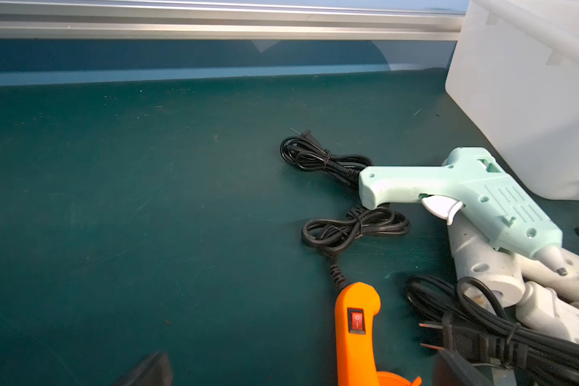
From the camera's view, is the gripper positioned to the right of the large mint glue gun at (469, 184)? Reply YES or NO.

NO.

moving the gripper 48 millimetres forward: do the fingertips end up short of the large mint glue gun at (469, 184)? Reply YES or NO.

YES.

